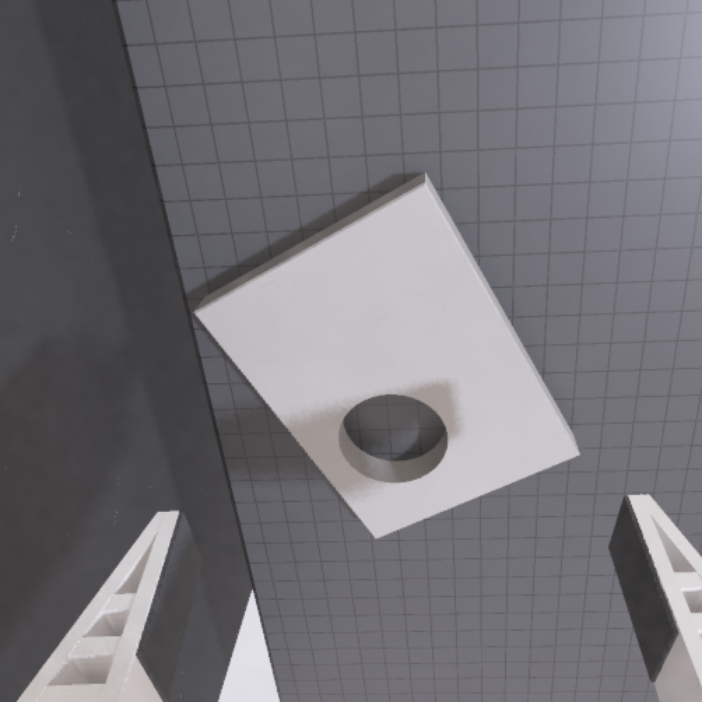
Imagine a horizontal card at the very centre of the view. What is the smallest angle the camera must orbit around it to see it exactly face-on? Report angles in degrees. 30°
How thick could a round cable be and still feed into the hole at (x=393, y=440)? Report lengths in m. 0.029m
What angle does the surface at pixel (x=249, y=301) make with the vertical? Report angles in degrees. 90°
